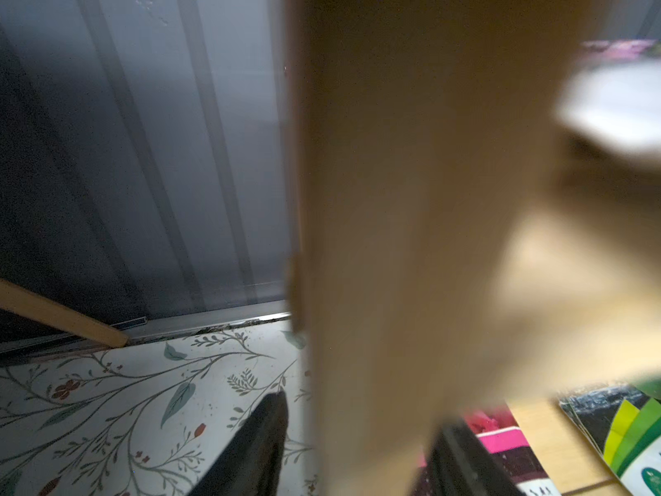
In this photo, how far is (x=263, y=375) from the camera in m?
0.239

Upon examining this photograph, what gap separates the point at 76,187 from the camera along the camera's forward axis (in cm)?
22.9

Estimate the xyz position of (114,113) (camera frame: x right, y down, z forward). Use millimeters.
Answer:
(-152, -89, 208)

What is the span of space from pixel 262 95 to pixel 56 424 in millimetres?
272

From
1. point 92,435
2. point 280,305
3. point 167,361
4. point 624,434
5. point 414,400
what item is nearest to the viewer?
point 414,400

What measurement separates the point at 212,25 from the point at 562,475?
350mm

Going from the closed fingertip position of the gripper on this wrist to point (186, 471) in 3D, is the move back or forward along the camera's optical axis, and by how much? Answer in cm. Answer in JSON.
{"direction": "forward", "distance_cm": 9.7}

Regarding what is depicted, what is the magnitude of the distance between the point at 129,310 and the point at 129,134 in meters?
0.169

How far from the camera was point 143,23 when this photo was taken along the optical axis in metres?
0.184

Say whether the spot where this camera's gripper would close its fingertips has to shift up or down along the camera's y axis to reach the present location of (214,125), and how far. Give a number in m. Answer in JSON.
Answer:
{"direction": "up", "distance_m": 0.140}

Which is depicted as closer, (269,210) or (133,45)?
(133,45)

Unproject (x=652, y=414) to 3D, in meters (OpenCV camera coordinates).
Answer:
(0.231, 0.112, 0.183)

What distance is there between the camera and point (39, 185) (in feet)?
0.733

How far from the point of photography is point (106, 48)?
18.8cm

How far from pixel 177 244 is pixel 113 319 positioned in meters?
0.110

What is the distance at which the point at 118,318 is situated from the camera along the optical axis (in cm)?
30.0

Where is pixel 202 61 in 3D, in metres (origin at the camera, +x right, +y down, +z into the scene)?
(-0.088, -0.121, 0.200)

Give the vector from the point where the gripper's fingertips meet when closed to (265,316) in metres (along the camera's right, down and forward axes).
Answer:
(-0.073, 0.016, 0.198)

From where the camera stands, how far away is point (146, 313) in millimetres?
304

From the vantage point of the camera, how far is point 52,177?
223 millimetres

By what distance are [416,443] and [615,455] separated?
0.692 ft

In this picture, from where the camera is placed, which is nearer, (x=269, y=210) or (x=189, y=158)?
(x=189, y=158)

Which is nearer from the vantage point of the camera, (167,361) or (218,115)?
(218,115)

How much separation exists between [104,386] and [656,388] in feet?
1.431

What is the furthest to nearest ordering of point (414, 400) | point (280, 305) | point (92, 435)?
point (280, 305) → point (92, 435) → point (414, 400)

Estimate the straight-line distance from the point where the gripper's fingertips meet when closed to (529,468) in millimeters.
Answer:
157

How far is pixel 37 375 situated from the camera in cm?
24.6
